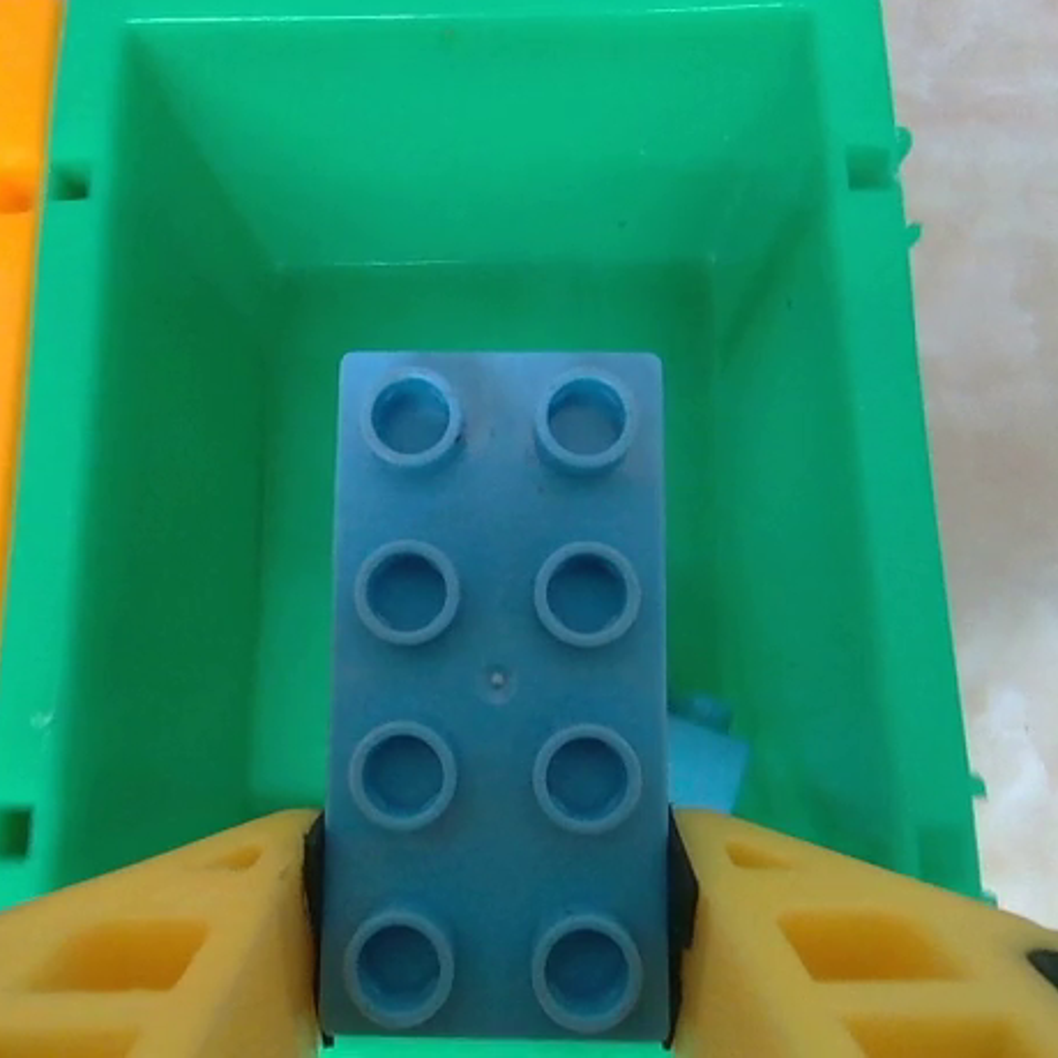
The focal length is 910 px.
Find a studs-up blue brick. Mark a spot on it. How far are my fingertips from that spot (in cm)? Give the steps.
Where the fingertips would meet: pixel (497, 857), depth ≈ 9.3 cm
Studs-up blue brick: pixel (494, 897), depth ≈ 8.1 cm
Forward = object depth - fingertip depth = 8.1 - 9.3 = -1.2 cm
Right of the fingertips ≈ 0.0 cm
Down from the fingertips ≈ -0.1 cm
Total distance = √(forward² + right² + down²) = √((-1.2)² + 0.0² + (-0.1)²) = 1.2 cm
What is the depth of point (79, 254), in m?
0.13
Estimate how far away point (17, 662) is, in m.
0.12
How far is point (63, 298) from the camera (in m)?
0.12
